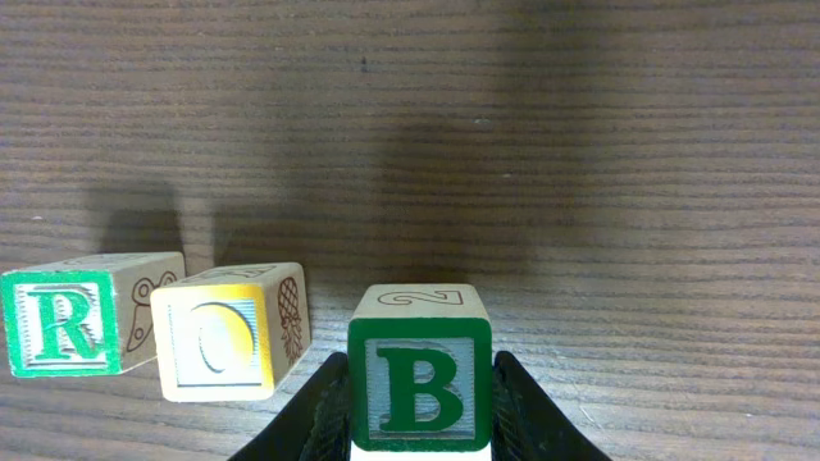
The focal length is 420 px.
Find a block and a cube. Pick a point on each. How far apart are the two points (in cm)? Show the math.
Block: pixel (419, 337), depth ~ 8.3 cm
Cube: pixel (232, 324), depth ~ 10.2 cm
Difference across the image ~ 4.6 cm
Depth difference = 10.2 - 8.3 = 1.9 cm
Straight-line distance = sqrt(difference across the image**2 + depth difference**2) = sqrt(4.6**2 + 1.9**2) = 5.0 cm
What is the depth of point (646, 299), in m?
0.123
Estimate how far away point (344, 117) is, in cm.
12.4
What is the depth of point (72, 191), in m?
0.132
